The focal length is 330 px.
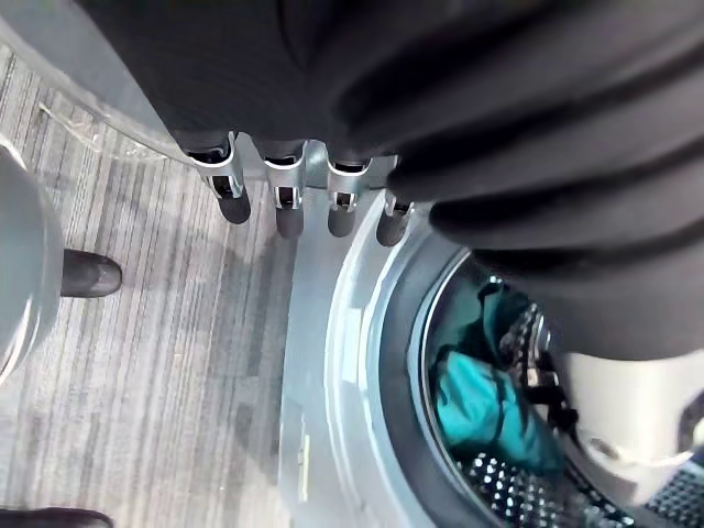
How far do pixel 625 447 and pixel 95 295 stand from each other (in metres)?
0.627

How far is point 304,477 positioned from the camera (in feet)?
1.732

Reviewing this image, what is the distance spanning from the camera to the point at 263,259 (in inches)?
25.75

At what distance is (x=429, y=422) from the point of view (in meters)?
0.348

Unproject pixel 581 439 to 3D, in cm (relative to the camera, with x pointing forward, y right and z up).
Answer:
(18.3, 12.2, -9.0)

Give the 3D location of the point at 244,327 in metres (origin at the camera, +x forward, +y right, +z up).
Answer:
(0.630, -0.218, -0.096)

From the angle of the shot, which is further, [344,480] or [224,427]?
[224,427]

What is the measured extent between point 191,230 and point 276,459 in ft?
1.508

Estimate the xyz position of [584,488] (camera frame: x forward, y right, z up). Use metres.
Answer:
(0.254, 0.173, -0.163)

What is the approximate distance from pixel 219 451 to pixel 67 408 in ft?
0.792

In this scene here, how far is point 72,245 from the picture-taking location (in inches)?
20.23

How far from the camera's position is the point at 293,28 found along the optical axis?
0.174ft

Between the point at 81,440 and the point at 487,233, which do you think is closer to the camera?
the point at 487,233

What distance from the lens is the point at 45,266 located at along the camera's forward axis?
0.670 feet

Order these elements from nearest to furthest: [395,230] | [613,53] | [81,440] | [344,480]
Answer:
[613,53] → [395,230] → [344,480] → [81,440]

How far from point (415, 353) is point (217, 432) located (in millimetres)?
434

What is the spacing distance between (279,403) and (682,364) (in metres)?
0.638

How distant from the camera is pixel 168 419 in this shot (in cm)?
56.3

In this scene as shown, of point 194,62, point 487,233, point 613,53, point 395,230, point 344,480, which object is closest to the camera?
point 613,53

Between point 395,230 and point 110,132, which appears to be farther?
point 110,132

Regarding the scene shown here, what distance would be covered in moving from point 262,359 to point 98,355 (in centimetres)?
25.4

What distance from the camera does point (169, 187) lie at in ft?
1.915

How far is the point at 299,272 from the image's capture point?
639 mm
